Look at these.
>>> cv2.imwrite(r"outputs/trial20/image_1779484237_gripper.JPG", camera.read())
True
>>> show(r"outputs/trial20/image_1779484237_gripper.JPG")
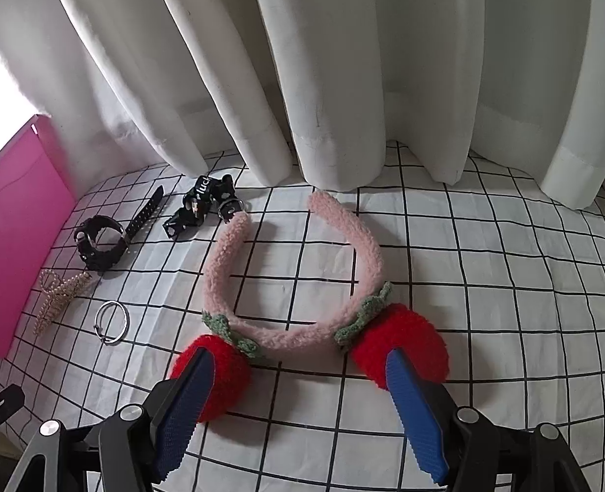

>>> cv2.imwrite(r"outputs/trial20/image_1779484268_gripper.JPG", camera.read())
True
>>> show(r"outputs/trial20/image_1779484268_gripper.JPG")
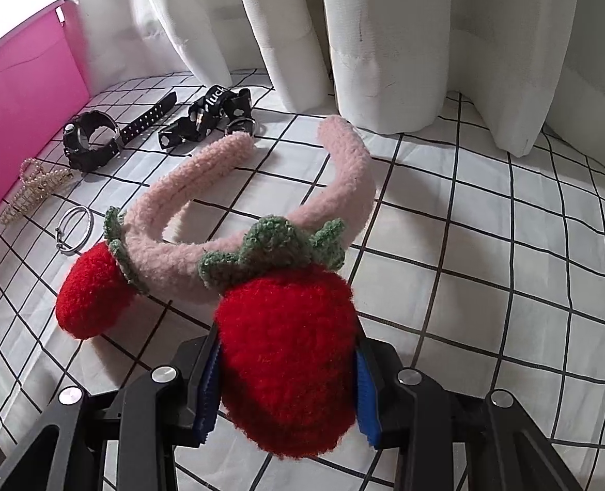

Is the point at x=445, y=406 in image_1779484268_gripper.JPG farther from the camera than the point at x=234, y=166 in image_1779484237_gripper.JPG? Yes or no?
no

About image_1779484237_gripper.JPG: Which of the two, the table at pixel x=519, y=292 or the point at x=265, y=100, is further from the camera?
point at x=265, y=100

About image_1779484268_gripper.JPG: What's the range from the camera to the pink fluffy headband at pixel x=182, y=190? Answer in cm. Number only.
19.4

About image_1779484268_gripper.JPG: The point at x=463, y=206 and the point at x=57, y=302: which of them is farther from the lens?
point at x=463, y=206

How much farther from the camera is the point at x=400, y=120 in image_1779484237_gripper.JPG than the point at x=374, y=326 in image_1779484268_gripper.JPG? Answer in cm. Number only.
16.4

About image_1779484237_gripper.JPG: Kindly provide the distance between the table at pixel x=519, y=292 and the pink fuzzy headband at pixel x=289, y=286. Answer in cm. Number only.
20.0

